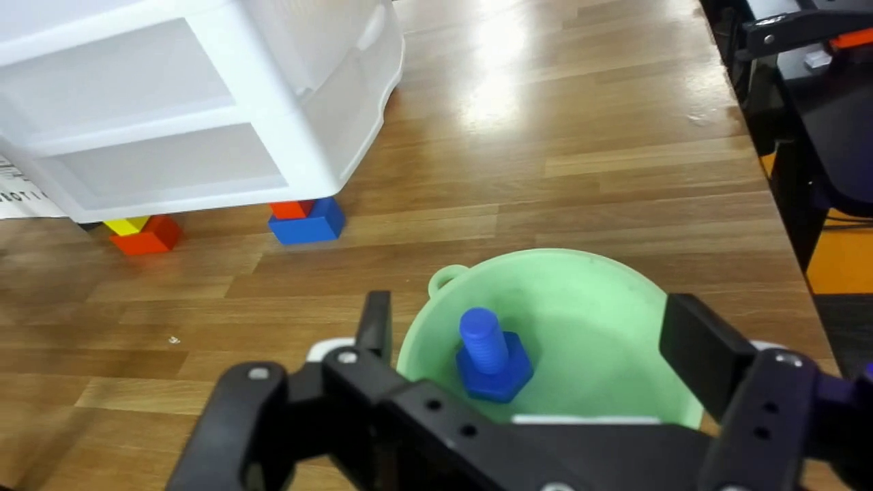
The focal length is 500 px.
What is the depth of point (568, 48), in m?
0.580
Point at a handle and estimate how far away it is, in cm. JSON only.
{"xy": [453, 270], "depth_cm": 34.5}
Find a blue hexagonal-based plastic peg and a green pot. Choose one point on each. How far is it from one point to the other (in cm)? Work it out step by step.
Blue hexagonal-based plastic peg: pixel (492, 360), depth ≈ 29.6 cm
Green pot: pixel (580, 305), depth ≈ 32.5 cm
Difference across the image ≈ 6.7 cm
Depth difference = 32.5 - 29.6 = 2.9 cm
Distance = √(difference across the image² + depth difference²) = √(6.7² + 2.9²) = 7.3 cm
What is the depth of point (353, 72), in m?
0.429
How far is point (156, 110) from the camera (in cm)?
38.6
